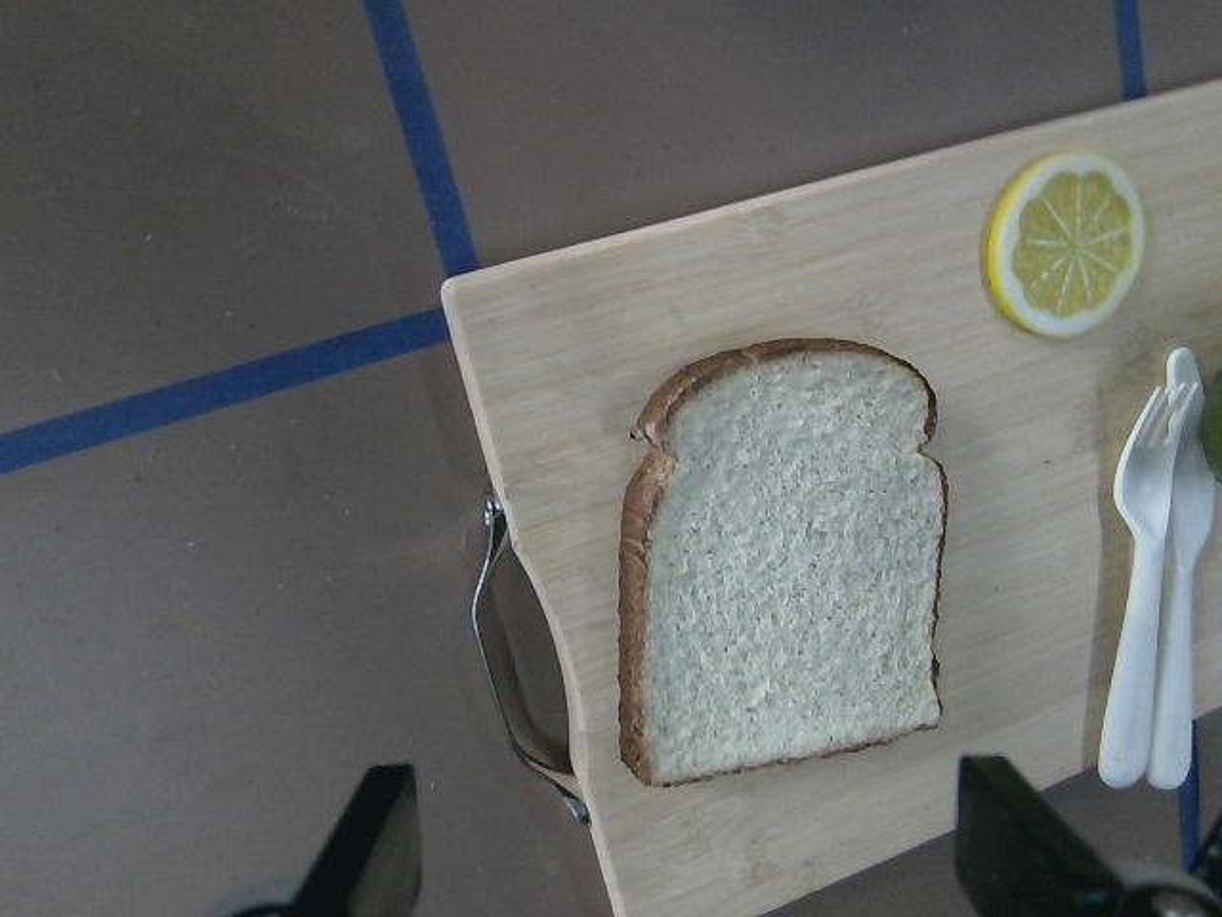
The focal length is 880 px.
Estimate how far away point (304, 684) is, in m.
0.26
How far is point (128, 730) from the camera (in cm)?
24.8
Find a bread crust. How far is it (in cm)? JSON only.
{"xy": [646, 488], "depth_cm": 25.7}
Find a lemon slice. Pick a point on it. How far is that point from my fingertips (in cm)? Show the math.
Where the fingertips would meet: at (682, 784), depth ~ 16.0 cm
Lemon slice: at (1066, 230), depth ~ 28.6 cm
Ahead = object depth - fingertip depth = 28.6 - 16.0 = 12.6 cm
Right of the fingertips ~ 13.3 cm
Down from the fingertips ~ -13.2 cm
Straight-line distance = sqrt(ahead**2 + right**2 + down**2) = sqrt(12.6**2 + 13.3**2 + (-13.2)**2) = 22.6 cm
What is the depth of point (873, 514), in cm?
27.6
